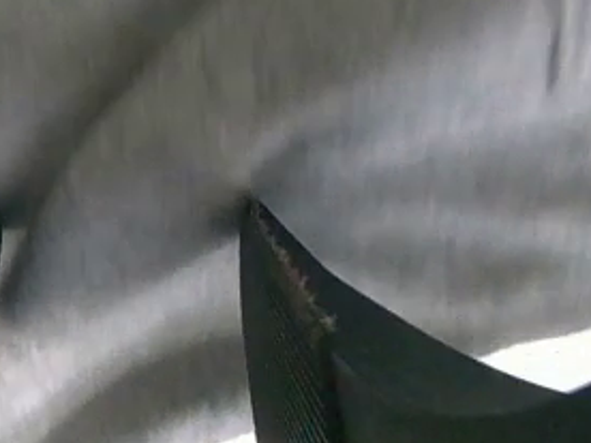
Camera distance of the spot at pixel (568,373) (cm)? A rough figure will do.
21 centimetres
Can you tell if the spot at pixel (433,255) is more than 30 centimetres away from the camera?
no
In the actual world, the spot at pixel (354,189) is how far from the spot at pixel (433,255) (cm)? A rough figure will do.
3 centimetres
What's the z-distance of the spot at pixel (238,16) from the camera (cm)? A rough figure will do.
13 centimetres
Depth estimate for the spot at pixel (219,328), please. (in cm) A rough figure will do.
18 centimetres
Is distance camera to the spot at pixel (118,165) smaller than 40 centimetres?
yes
